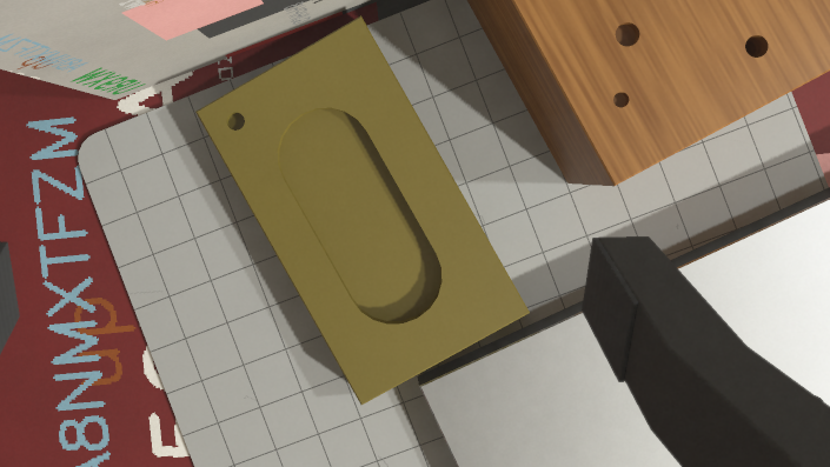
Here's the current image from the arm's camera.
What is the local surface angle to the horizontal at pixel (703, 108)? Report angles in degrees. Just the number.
0
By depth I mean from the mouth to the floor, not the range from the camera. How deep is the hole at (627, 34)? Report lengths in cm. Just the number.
0.4
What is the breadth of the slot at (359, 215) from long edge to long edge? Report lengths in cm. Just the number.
3.2
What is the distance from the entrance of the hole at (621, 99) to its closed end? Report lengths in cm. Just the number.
0.3
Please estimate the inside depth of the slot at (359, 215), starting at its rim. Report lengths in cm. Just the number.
0.6
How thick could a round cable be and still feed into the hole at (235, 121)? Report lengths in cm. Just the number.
0.6
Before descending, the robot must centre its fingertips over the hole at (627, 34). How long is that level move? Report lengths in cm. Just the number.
9.4
